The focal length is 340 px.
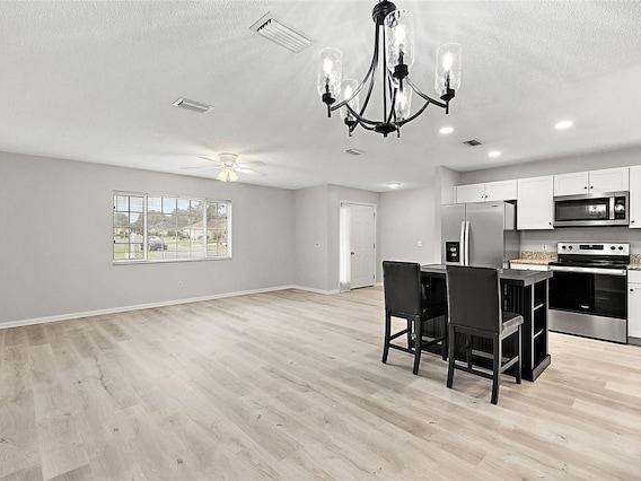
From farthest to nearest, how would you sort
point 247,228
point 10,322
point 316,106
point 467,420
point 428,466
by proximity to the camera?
point 247,228 > point 10,322 > point 316,106 > point 467,420 > point 428,466

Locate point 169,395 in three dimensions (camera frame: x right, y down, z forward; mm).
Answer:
(-1244, 1281, 2856)

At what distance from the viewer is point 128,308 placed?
20.0 feet

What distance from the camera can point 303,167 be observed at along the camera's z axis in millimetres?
6029

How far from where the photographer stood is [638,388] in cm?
290

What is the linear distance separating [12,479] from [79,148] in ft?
13.8

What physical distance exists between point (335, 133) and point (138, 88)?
2110 mm

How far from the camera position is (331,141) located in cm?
446

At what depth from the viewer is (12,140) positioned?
4.38m

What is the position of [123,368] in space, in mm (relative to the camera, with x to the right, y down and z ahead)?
(-1957, 1273, 3441)

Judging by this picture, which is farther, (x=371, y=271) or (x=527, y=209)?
(x=371, y=271)

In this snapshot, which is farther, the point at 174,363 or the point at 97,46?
the point at 174,363

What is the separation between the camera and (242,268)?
7.70 m

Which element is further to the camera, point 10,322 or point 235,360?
point 10,322

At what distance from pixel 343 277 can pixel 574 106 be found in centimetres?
585

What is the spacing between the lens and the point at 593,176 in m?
4.60

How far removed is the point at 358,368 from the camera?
3.38m

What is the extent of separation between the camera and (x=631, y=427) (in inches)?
91.1

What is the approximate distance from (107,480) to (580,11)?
11.8ft

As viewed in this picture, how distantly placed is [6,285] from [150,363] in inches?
124

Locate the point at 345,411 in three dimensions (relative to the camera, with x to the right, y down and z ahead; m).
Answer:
(0.19, 1.27, 2.56)

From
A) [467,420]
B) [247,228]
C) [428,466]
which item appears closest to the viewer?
[428,466]

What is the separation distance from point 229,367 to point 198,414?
0.89 meters
